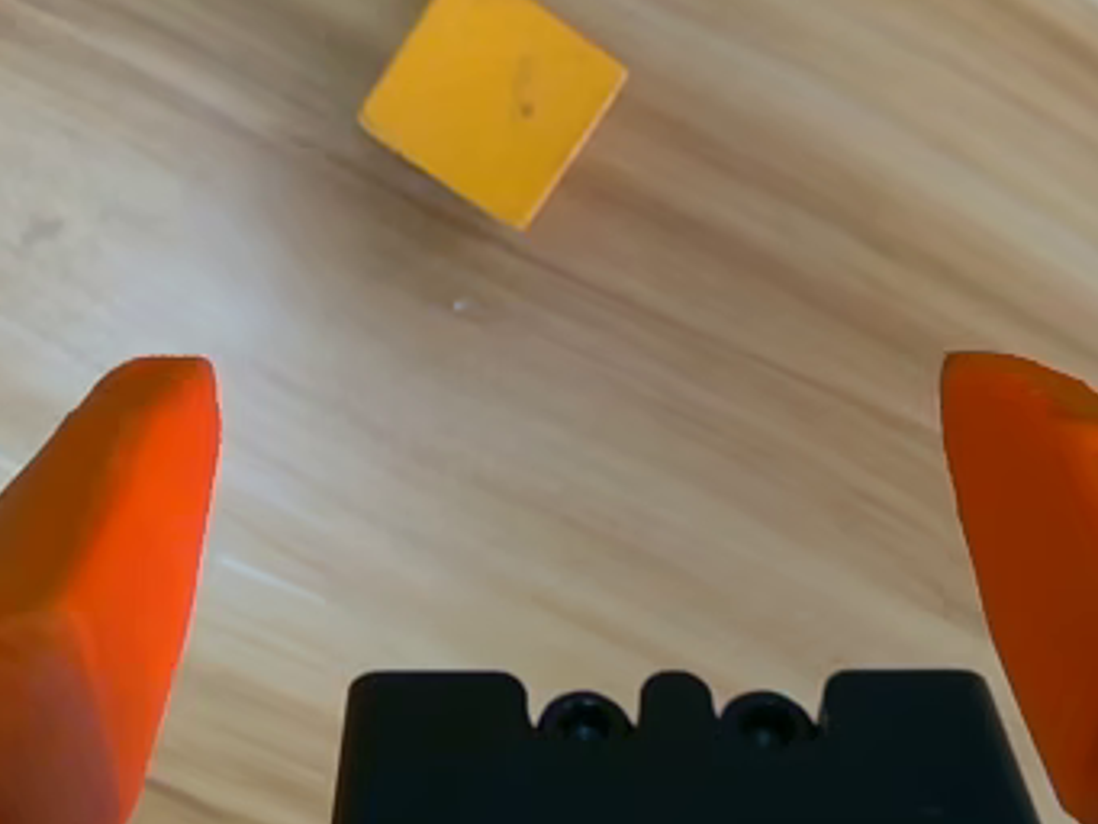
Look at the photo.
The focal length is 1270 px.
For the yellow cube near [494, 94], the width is 4 centimeters.
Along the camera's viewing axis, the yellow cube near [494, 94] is 25 centimeters out.
